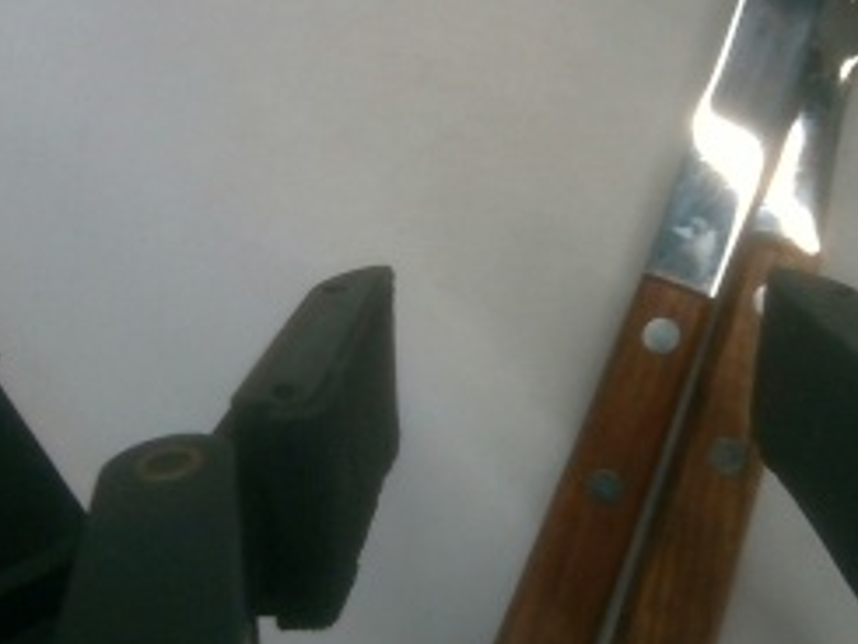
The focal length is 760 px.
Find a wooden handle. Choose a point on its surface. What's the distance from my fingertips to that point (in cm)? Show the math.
Where the fingertips would meet: at (566, 327), depth ≈ 11.2 cm
Wooden handle: at (562, 596), depth ≈ 12.6 cm
Forward = object depth − fingertip depth = 12.6 − 11.2 = 1.4 cm
Right of the fingertips ≈ 0.0 cm
Down from the fingertips ≈ 4.6 cm
Total distance = √(forward² + right² + down²) = √(1.4² + 0.0² + 4.6²) = 4.8 cm
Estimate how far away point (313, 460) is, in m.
0.070
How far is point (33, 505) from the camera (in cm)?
15.0
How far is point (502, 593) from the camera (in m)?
0.137
